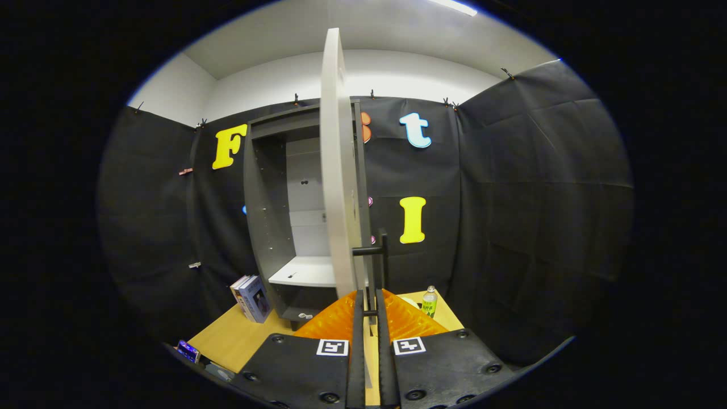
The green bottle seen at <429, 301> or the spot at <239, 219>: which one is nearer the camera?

the green bottle seen at <429, 301>

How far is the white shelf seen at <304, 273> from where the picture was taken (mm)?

approximately 610mm

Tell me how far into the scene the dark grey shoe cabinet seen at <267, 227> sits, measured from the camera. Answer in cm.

approximately 60.0cm

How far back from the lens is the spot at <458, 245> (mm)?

approximately 1055mm

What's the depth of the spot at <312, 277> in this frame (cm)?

approximately 57.7cm

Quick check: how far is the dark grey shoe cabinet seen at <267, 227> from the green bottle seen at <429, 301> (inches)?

approximately 27.3in

